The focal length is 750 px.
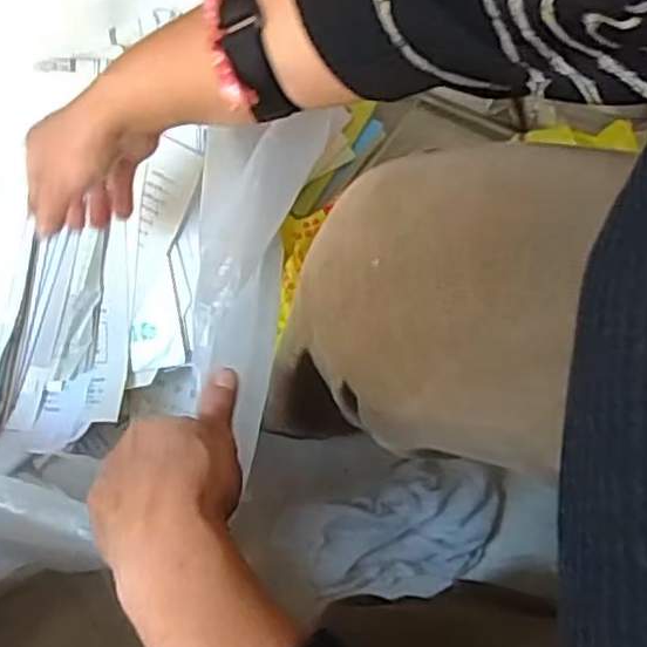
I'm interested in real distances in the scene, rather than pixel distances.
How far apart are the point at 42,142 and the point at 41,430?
0.284 metres

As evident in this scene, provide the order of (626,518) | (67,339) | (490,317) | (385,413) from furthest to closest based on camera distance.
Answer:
(67,339), (385,413), (490,317), (626,518)

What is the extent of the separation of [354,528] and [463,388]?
45.7cm

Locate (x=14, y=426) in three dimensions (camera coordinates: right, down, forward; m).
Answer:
(-0.279, 0.092, 0.644)

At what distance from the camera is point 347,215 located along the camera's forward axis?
1.141 feet

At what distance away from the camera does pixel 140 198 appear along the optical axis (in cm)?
66.4

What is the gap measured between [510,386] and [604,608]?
0.361 ft

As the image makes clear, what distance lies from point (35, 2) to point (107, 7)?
56 mm

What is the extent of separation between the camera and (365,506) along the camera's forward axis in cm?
75.8

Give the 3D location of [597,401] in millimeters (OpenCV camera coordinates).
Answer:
(87, 25, 259)

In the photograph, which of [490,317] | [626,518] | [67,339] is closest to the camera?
[626,518]

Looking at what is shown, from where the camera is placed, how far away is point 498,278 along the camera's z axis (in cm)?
31.2

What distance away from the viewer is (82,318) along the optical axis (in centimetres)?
66.1

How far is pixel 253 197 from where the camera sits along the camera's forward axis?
1.601ft

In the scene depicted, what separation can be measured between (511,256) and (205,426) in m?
0.167

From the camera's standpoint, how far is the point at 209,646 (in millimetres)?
280

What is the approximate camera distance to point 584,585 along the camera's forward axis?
0.821ft

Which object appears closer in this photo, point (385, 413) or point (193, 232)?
point (385, 413)

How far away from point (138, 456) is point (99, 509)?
0.034 m

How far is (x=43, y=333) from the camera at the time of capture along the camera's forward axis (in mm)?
654

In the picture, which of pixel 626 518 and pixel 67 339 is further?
pixel 67 339

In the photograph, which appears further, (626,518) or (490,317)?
(490,317)

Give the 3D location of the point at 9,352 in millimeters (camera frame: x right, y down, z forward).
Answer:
(-285, 26, 645)
